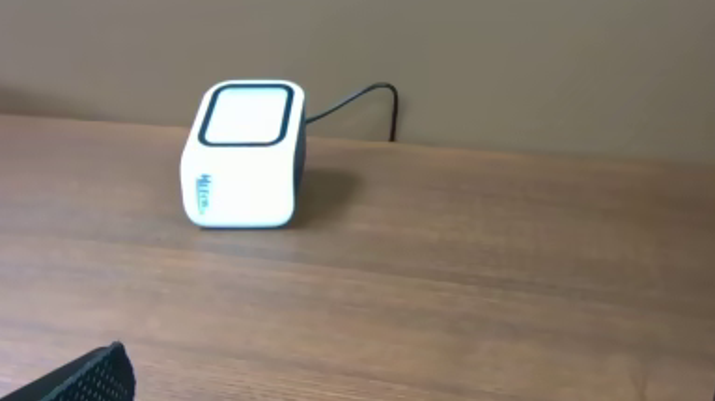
> If I'm looking through this camera, how far away is the spot at (708,144)?
A. 56.4cm
B. 116.2cm
A. 56.4cm
> If I'm looking through this camera, how far away is the spot at (152,290)?
A. 44.3cm
B. 25.3cm
C. 14.5cm
A. 44.3cm
> If I'm looking through this camera, how far away is the spot at (682,55)?
A. 98.8cm
B. 52.8cm
B. 52.8cm
